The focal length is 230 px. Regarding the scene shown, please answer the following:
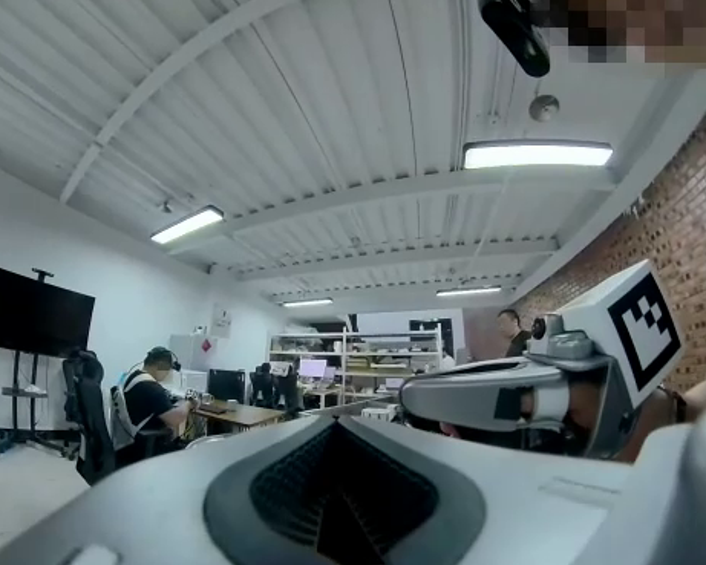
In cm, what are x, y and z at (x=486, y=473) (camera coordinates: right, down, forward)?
(4.1, 5.6, 5.1)

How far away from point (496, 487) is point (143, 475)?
10.4 cm

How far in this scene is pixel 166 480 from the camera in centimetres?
4.1

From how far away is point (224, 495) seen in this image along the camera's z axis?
4.1 centimetres

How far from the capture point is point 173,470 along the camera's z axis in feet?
0.148

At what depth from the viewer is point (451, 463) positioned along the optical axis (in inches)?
2.31

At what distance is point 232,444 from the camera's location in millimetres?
66

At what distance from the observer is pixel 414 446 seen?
0.230ft

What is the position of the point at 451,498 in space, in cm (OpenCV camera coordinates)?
(2.7, 5.6, 4.4)

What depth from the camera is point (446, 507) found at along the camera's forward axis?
4.1 centimetres

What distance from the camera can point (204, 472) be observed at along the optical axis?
48 mm

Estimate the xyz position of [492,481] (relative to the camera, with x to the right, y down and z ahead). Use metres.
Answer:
(0.042, 0.056, 0.048)

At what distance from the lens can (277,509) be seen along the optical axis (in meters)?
0.055
